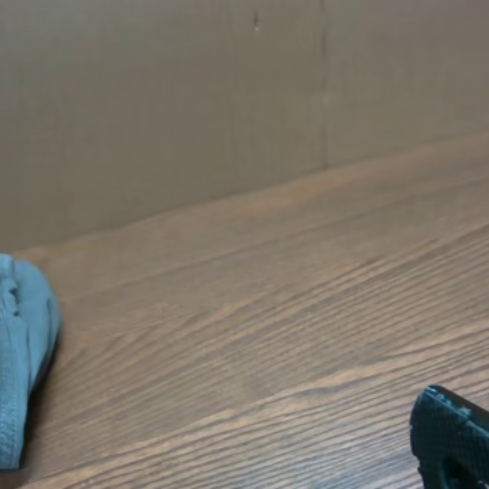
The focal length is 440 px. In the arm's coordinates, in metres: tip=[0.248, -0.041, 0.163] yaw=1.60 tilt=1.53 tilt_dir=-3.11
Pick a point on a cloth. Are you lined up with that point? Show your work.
Cloth: at (29, 313)
Going straight down, the gripper lands: below the image
Offset right in the image ≈ -0.165 m
Offset up in the image ≈ 0.222 m
Image right, in the arm's axes = (cos(yaw), sin(yaw)) = (cos(1.60), sin(1.60)) = (-0.029, 1.000)
Image up, in the arm's axes = (-sin(yaw), cos(yaw)) = (-1.000, -0.029)
Move = offset right × image right + offset up × image up = -0.165 × (-0.029, 1.000) + 0.222 × (-1.000, -0.029) = (-0.217, -0.171) m
New position = tip + move = (0.248, -0.041) + (-0.217, -0.171) = (0.031, -0.212) m
Length of the move = √((-0.217)² + (-0.171)²) = 0.276 m
Lined up (within 0.02 m)? 0.276 ≥ 0.02, so no
